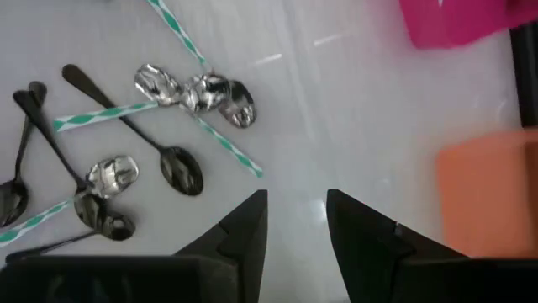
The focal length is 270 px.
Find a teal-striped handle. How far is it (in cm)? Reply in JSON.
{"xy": [70, 122], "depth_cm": 30.3}
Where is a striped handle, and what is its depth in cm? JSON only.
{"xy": [15, 232], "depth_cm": 32.3}
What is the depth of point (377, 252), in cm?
6.6
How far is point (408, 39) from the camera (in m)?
0.309
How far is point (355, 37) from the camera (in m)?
0.305
